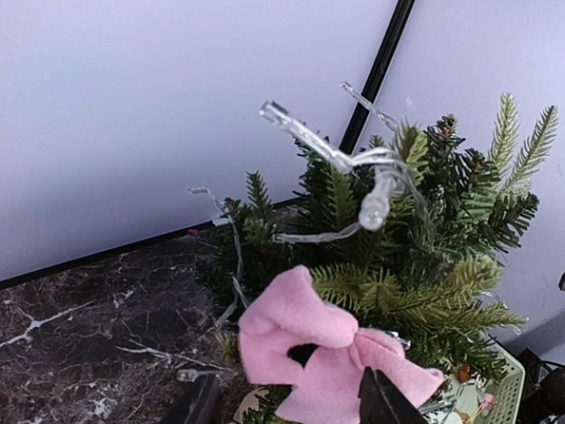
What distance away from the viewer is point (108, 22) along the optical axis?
32.7 centimetres

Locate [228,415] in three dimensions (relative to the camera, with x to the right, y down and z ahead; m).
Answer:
(-0.070, 0.264, 0.364)

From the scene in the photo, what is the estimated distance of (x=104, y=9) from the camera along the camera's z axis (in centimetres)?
31.2

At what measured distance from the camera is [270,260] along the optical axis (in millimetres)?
175

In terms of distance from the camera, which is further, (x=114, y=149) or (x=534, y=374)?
(x=534, y=374)

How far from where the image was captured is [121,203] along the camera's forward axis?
51.4 cm

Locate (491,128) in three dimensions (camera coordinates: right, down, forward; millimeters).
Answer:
(468, -188, 614)

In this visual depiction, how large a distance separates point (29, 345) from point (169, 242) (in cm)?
31.8

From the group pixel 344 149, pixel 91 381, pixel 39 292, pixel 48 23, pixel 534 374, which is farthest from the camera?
pixel 344 149

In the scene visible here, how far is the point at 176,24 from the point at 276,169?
42.6 cm

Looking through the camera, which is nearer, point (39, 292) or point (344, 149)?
point (39, 292)

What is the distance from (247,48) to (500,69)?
0.55 meters

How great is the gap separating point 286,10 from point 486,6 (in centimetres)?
47.1

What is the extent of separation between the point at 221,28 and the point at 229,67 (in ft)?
0.24

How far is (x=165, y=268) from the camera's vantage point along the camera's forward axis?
536 millimetres

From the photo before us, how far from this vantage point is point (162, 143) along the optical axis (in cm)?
50.4

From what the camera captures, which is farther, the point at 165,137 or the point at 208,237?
the point at 208,237

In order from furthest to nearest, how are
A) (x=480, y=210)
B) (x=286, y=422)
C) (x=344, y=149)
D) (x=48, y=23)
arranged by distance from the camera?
(x=344, y=149)
(x=48, y=23)
(x=286, y=422)
(x=480, y=210)

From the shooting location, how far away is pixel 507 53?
0.54 metres

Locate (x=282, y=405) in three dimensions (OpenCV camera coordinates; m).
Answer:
(0.000, 0.098, 0.146)

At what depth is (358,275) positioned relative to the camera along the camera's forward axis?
5.56 inches

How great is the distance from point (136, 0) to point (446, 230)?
17.08 inches

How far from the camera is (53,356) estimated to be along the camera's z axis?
336 millimetres
